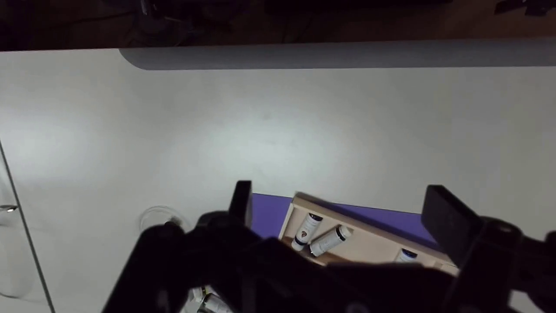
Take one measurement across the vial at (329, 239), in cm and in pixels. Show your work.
Physical span ~ 7.7 cm
Edges: (310, 251), (349, 228)
Apparent span = sqrt((349 - 310)**2 + (251 - 228)**2) = 45 px
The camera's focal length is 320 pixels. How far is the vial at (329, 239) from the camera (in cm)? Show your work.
Depth = focal length * physical span / apparent span = 320 * 7.7 / 45 = 54.8 cm
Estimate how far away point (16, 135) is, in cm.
61.8
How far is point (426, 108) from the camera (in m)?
0.45
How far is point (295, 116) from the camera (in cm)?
48.8
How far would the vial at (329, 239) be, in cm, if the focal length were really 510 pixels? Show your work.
Depth = focal length * physical span / apparent span = 510 * 7.7 / 45 = 87.3 cm
